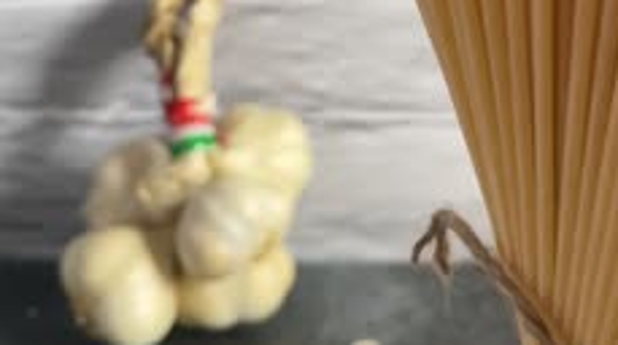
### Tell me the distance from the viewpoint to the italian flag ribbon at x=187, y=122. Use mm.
929 millimetres

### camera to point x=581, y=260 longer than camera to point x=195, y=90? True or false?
false

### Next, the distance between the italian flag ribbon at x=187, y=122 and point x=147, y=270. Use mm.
54 millimetres

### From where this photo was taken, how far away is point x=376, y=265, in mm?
1006 millimetres

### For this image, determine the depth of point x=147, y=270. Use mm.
921 millimetres

